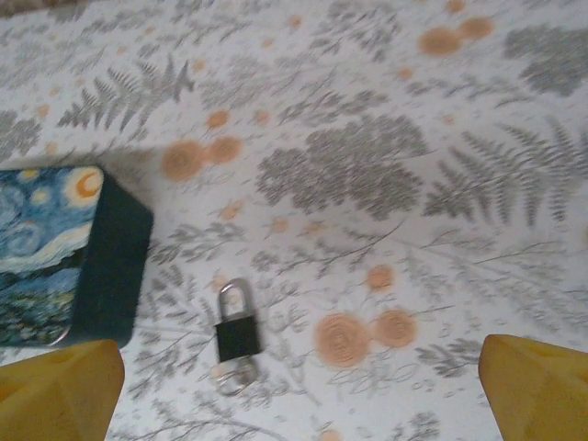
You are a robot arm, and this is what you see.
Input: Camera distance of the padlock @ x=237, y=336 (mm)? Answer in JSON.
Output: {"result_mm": 266}
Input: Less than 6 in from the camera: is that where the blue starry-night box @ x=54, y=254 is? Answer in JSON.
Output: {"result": false}
